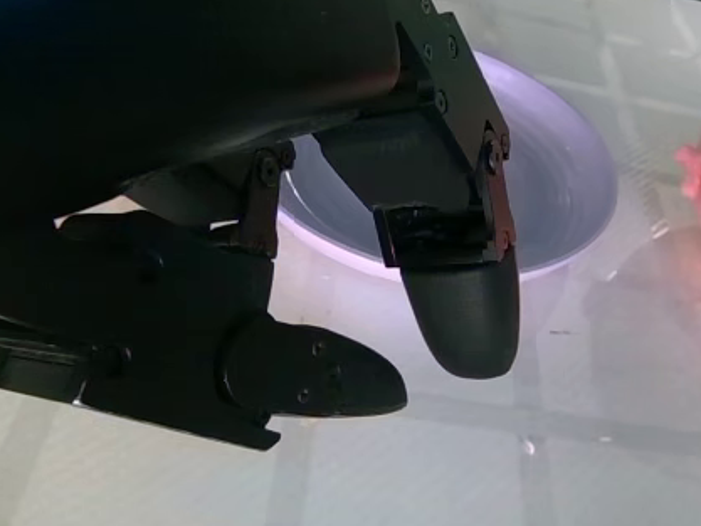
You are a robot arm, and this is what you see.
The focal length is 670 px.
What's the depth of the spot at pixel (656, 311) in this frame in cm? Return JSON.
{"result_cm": 31.1}
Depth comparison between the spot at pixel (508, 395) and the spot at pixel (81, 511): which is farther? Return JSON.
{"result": "spot at pixel (508, 395)"}
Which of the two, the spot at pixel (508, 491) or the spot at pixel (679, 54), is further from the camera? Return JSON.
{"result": "spot at pixel (679, 54)"}
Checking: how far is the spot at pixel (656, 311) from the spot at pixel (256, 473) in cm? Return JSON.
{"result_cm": 20.4}
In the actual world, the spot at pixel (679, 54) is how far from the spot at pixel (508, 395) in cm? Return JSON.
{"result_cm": 39.4}
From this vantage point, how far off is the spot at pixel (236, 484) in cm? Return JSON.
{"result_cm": 22.3}
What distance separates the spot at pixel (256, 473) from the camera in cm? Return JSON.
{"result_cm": 22.7}
